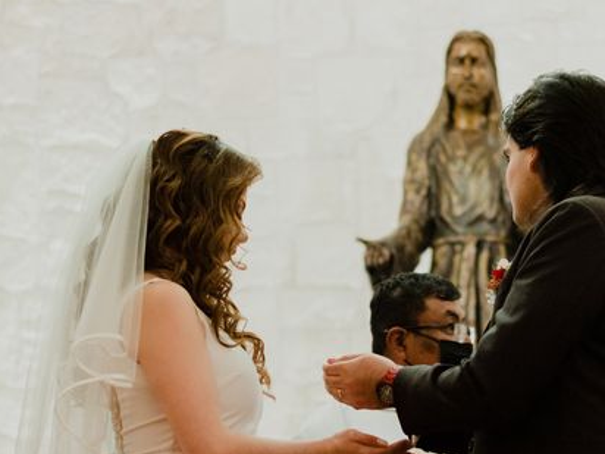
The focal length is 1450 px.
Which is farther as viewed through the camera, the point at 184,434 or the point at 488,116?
the point at 488,116

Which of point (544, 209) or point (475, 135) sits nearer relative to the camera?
point (544, 209)

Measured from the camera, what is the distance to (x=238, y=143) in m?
8.84

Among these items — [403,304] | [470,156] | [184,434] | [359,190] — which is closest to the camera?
[184,434]

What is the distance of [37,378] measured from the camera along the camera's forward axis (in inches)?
130

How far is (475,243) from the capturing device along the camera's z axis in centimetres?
734

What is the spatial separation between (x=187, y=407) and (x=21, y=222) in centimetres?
583

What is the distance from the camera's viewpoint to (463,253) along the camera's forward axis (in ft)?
24.1

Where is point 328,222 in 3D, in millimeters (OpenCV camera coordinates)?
(155, -26, 8731)

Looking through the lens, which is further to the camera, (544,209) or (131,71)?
(131,71)

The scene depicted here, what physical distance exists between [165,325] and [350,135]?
580cm

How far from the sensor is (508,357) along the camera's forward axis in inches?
110

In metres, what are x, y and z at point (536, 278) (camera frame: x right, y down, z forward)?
(0.46, 0.10, 2.83)

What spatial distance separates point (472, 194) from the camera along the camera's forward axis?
739cm

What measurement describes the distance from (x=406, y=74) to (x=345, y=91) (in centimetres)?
38

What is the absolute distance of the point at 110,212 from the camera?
3.26m

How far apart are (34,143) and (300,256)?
5.67 feet

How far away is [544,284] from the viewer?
2.81 metres

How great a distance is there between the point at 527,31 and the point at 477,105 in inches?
60.0

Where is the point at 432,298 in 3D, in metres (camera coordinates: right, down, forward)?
(0.40, 0.22, 4.47)

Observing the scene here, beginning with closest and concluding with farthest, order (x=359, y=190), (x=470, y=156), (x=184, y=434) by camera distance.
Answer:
(x=184, y=434) → (x=470, y=156) → (x=359, y=190)

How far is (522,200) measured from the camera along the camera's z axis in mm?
3067

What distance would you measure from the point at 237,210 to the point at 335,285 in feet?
17.5
